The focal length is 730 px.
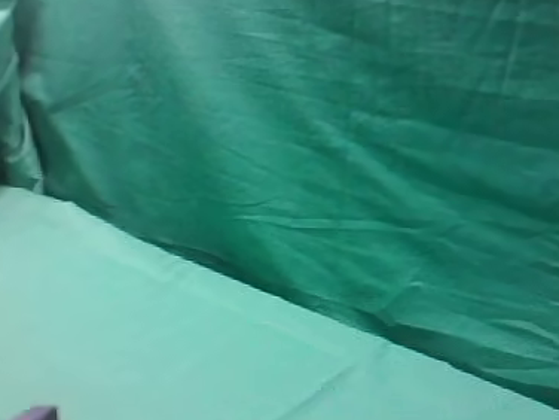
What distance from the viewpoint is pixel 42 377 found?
21.19 inches

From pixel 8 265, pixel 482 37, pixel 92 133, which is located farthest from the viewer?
pixel 92 133

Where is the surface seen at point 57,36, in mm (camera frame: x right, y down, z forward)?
(-244, -190, 831)

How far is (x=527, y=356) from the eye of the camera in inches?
20.98

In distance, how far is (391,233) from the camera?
59.4cm

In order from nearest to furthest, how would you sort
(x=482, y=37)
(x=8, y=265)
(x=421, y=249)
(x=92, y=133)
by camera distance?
(x=482, y=37)
(x=421, y=249)
(x=8, y=265)
(x=92, y=133)

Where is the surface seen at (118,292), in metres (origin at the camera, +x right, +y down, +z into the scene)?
(-0.146, 0.075, 0.668)

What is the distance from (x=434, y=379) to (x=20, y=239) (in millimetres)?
460

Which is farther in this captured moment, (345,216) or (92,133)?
(92,133)

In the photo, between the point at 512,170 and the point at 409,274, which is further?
the point at 409,274

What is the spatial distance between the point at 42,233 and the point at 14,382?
0.937 feet

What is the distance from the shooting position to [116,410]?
0.503 m

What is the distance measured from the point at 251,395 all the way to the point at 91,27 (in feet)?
1.493

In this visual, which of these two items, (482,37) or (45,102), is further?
(45,102)

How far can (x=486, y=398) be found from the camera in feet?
1.682

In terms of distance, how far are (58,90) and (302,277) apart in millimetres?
380

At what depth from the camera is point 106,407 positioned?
504 millimetres

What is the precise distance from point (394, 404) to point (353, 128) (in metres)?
0.222

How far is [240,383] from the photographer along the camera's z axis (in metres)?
0.533

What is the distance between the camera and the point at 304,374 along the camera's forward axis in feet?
1.784

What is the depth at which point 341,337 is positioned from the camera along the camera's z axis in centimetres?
59.7

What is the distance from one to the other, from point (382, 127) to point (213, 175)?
8.12 inches

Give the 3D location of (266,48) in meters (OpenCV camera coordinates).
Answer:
(-0.010, -0.138, 0.633)
